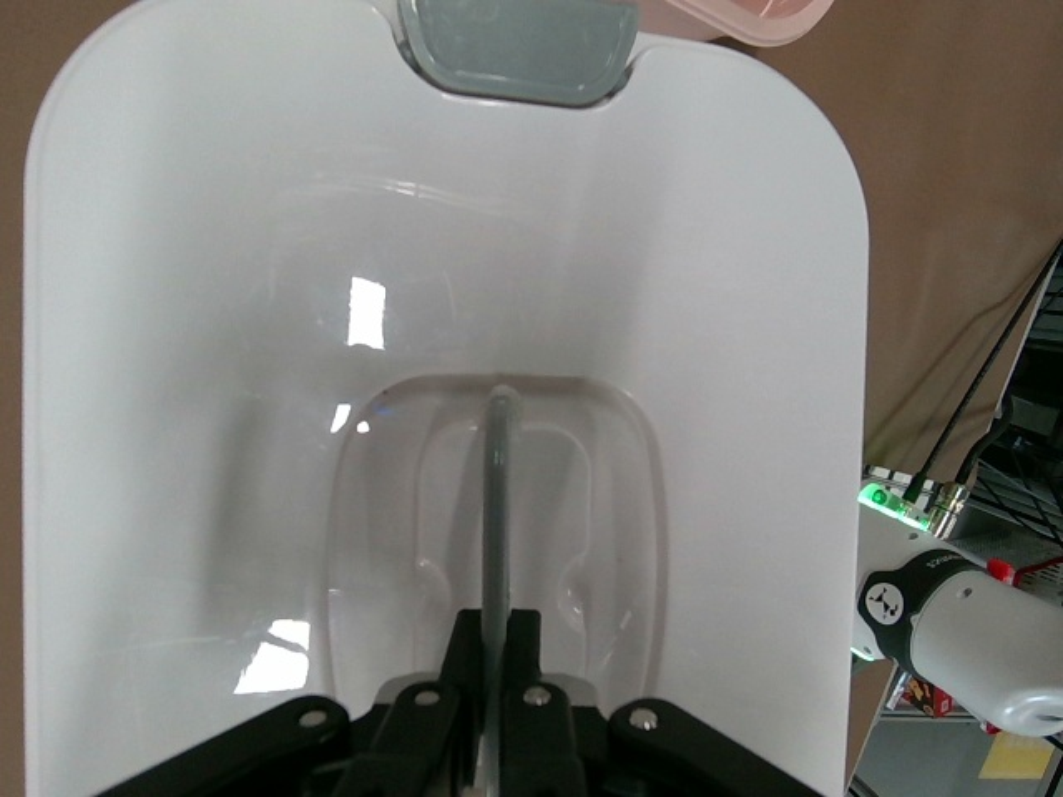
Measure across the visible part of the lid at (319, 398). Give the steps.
Actual span ≈ 22.8 cm
Endpoints: (25, 398), (862, 398)
Apparent span = 862 - 25 = 837 px
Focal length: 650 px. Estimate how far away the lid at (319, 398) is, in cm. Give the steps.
Distance = focal length · actual span / apparent span = 650 · 22.8 / 837 = 17.7 cm
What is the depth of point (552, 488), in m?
0.197
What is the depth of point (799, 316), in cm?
19.5
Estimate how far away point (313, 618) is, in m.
0.186
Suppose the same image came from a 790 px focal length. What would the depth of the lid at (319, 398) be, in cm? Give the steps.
Distance = focal length · actual span / apparent span = 790 · 22.8 / 837 = 21.5 cm
